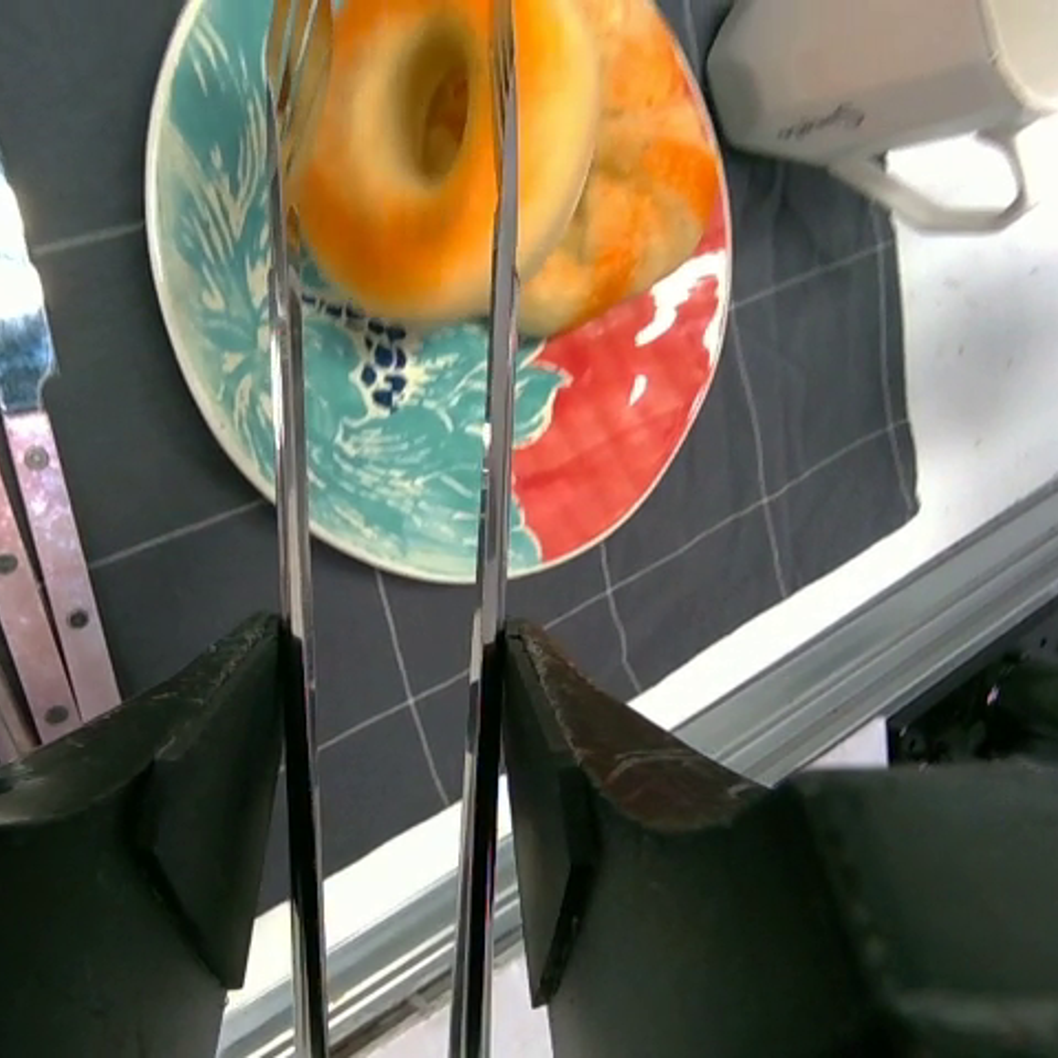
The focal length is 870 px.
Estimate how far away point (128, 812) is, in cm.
7.9
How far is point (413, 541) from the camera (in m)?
0.276
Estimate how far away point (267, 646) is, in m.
0.137
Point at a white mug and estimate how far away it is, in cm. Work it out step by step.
Location: (821, 82)
Opposite edges: (719, 115), (1043, 115)
Size in the image = 1043 − 719 = 324 px
Actual size ≈ 11.1 cm
Distance from the camera = focal length × actual size ÷ size in the image = 870 × 11.1 ÷ 324 = 29.8 cm
